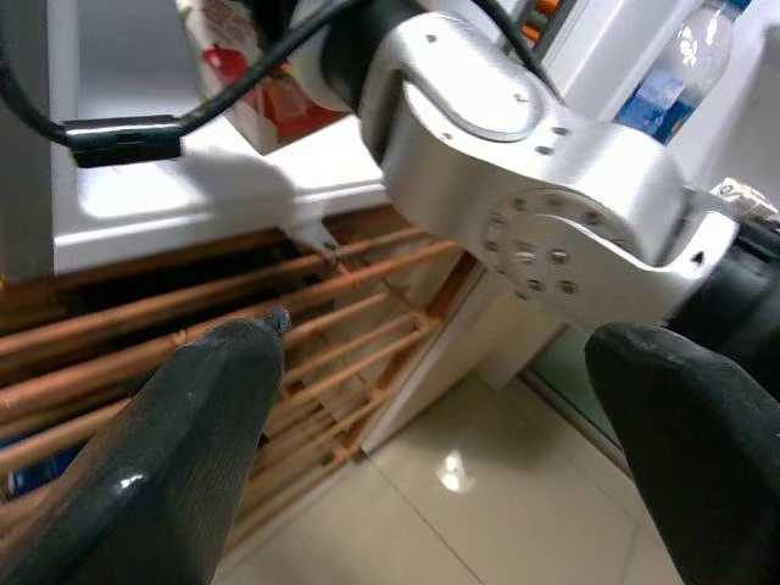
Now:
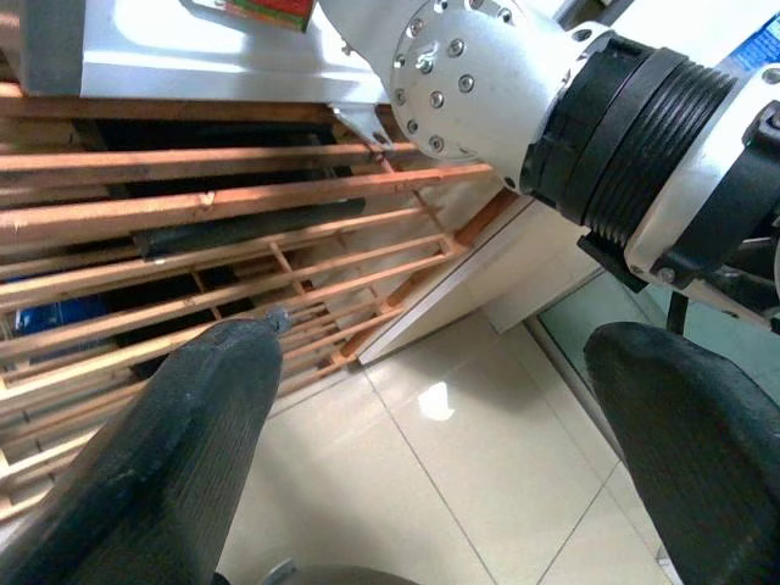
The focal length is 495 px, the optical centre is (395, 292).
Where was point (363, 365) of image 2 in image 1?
[367, 453]
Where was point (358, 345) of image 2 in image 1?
[358, 434]
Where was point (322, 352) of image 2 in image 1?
[324, 449]
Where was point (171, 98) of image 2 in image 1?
[136, 255]
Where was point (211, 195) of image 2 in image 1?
[182, 333]
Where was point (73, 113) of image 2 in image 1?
[53, 290]
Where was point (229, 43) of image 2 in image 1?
[181, 198]
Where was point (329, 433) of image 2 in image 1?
[348, 532]
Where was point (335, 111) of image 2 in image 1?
[286, 231]
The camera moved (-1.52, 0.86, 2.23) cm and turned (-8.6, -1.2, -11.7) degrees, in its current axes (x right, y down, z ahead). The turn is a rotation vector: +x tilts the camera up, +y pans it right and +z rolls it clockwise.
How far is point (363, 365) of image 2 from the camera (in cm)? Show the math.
Same point in image 1: (367, 453)
Lens distortion: small
Without the rotation = (367, 453) rotated by (8.6, 1.2, 11.7) degrees = (355, 367)
Disparity in x = 355 - 363 = -8 px, too small to triangulate
Depth ≈ 96.1 cm
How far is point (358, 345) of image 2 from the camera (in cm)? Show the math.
Same point in image 1: (358, 434)
Lens distortion: small
Without the rotation = (358, 434) rotated by (8.6, 1.2, 11.7) degrees = (350, 348)
Disparity in x = 350 - 358 = -8 px, too small to triangulate
Depth ≈ 90.1 cm
